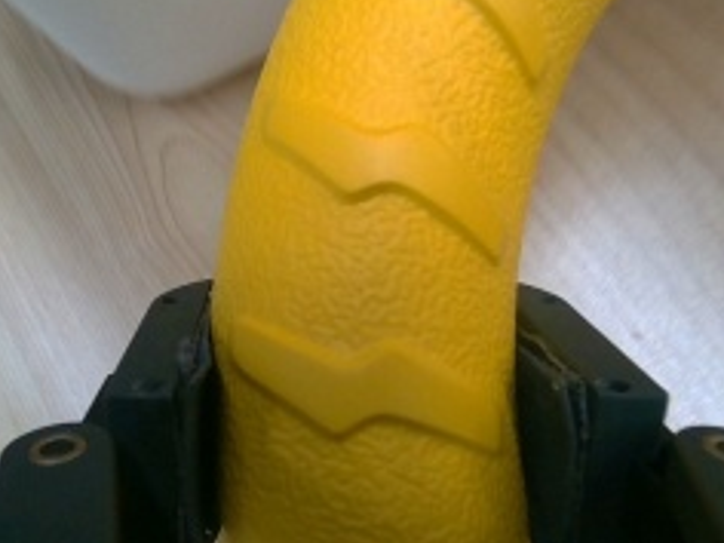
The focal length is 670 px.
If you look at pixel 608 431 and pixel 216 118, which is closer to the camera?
pixel 608 431

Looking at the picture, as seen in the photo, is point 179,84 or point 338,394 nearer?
point 338,394

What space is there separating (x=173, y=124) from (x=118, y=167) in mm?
23

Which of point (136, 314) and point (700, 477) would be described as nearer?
point (700, 477)

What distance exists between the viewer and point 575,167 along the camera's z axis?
0.185 metres

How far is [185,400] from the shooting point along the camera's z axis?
2.80 inches

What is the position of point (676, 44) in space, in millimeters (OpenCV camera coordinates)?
(83, -60, 188)

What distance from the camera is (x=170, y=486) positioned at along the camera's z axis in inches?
2.75

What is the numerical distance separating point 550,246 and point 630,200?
0.023 metres

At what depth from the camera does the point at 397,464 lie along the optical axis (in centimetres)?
7.2

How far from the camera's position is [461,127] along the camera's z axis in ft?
0.240

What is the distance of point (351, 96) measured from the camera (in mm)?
72

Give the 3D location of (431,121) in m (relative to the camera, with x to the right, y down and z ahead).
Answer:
(0.007, -0.016, 0.072)

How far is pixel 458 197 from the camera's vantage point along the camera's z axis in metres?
0.073

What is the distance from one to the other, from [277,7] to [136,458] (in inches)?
5.78

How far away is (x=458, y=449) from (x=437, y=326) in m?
0.014

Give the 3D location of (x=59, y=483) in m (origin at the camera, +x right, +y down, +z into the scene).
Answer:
(-0.028, 0.020, 0.059)

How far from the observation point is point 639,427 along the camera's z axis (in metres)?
0.073

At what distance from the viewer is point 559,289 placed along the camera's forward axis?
0.179 metres

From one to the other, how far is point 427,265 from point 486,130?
0.64 inches

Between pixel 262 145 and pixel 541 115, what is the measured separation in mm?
32
